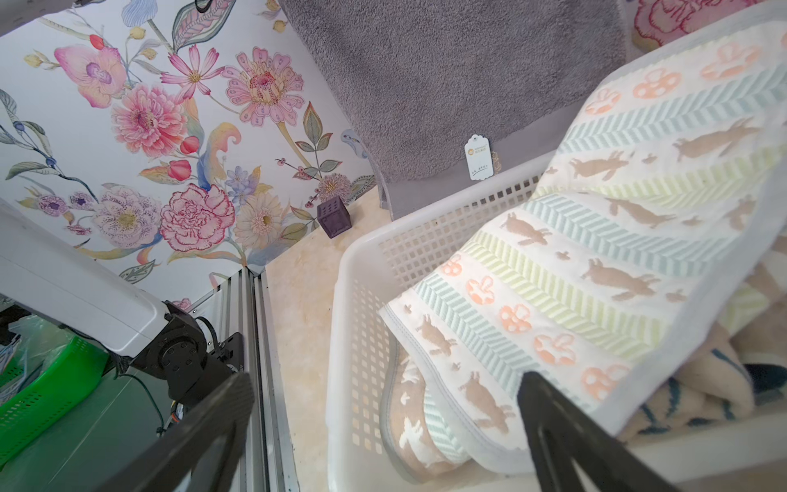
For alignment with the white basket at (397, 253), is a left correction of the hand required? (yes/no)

No.

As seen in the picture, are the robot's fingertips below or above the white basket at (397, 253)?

Below.

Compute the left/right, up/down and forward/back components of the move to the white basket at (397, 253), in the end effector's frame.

Right: 0.6 inches, then down: 3.6 inches, then forward: 9.9 inches.

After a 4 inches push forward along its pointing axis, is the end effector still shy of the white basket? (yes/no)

Yes.

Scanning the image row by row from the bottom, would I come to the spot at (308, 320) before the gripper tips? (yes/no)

No.

